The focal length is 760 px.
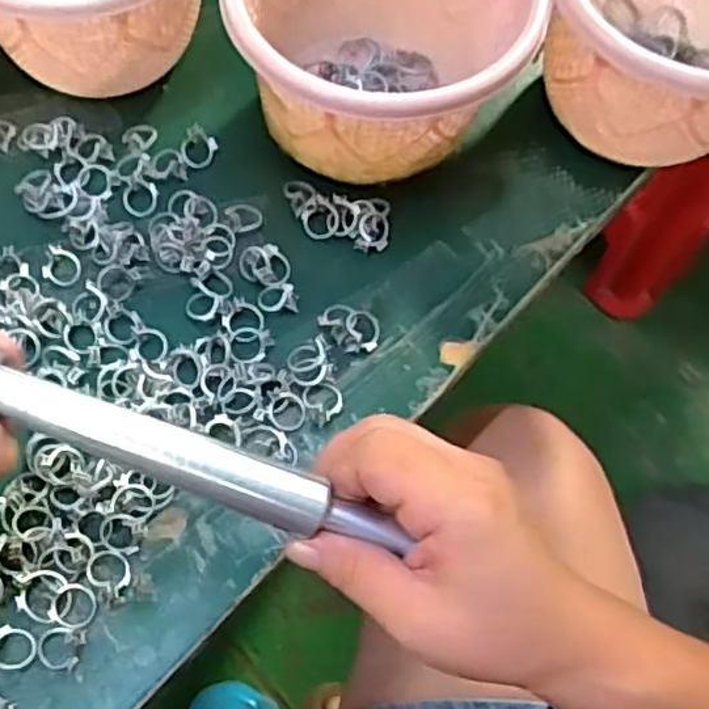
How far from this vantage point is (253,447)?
35.4 cm

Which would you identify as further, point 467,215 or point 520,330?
point 520,330

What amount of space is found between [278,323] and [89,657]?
18.6cm

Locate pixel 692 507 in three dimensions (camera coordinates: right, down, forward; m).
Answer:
(0.489, 0.231, 1.153)

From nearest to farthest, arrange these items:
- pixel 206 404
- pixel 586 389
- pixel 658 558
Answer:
1. pixel 206 404
2. pixel 658 558
3. pixel 586 389

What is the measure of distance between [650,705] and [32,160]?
394 mm

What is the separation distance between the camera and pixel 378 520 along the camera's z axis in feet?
0.90

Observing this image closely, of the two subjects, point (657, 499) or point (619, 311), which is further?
point (619, 311)

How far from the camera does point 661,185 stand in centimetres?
120.2

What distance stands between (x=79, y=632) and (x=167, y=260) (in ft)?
0.63

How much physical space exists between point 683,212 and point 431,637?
1105 mm

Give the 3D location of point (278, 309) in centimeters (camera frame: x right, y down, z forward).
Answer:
(-4.0, -2.2, 39.3)

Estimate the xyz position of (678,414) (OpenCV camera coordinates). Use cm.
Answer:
(49.8, 10.1, 124.3)

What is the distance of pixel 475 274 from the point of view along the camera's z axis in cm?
41.8

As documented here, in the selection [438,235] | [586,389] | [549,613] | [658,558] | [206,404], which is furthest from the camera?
[586,389]

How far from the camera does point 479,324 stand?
1.327ft

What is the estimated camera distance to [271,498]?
0.26 metres

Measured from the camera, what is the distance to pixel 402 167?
16.15 inches

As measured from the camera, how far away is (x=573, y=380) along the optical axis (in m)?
1.29

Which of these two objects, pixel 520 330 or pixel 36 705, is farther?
pixel 520 330

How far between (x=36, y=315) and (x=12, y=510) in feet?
0.32

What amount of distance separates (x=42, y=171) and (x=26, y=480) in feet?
0.59

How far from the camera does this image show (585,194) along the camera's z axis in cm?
44.9
